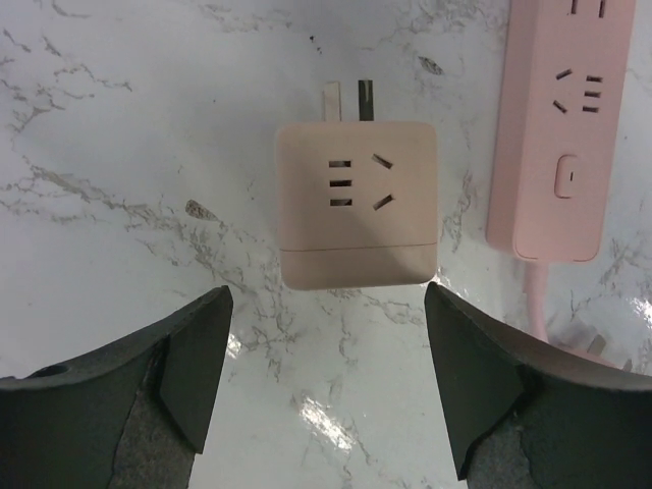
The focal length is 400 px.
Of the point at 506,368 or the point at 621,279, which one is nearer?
the point at 506,368

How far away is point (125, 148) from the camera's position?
0.177 metres

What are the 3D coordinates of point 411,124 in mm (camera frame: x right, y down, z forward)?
(26, -40, 131)

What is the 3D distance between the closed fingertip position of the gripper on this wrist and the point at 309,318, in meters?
0.051

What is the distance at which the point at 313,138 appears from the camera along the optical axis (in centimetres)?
13.0

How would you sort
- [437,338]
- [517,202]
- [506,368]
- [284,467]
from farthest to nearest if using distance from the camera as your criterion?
[284,467] > [517,202] > [437,338] > [506,368]

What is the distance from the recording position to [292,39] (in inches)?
7.09

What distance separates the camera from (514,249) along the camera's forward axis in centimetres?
17.6

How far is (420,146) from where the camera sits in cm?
13.2

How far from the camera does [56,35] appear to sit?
169 millimetres

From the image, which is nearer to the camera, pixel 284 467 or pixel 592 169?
pixel 592 169

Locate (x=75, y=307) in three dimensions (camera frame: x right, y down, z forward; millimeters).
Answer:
(-118, 28, 183)

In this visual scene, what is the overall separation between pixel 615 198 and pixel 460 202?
0.281ft

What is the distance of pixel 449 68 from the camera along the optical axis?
190 mm

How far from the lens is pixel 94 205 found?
179 millimetres

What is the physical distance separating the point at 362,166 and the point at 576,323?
0.162 metres

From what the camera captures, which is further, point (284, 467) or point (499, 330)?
point (284, 467)

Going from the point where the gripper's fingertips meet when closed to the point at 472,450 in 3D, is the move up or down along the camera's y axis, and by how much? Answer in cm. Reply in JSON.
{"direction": "down", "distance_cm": 3.3}

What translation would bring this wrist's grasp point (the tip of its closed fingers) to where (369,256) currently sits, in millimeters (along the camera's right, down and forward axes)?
(14, -15, -14)

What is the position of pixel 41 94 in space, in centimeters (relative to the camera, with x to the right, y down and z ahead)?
(-12.6, -6.6, 17.1)

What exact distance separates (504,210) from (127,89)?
178 millimetres

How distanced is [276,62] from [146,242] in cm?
10.2

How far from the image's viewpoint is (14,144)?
0.172 m

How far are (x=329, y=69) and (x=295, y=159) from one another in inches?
2.96

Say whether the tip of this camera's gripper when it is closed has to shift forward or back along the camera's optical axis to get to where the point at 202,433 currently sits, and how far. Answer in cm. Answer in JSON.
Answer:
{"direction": "back", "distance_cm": 3.4}

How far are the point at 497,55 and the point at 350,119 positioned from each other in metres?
0.079

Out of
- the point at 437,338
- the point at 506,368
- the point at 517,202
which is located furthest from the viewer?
the point at 517,202
